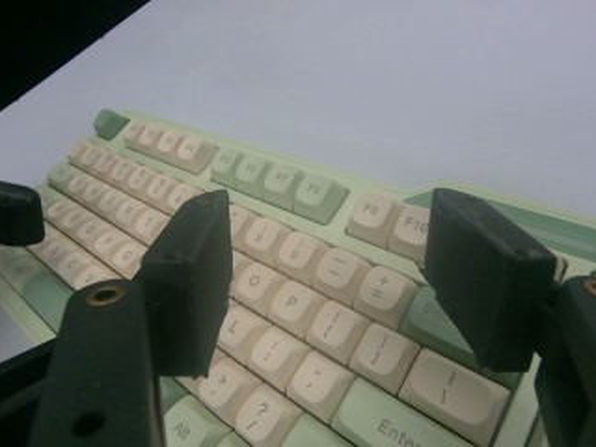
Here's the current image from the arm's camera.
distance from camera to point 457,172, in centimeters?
Around 20.5 cm.

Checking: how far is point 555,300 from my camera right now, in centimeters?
Around 6.7 cm.

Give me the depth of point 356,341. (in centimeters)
Around 13.6 cm.

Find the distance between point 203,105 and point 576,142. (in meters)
Around 0.251 m.

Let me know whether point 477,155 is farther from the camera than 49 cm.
No.

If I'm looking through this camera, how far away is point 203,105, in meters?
Around 0.321 m.

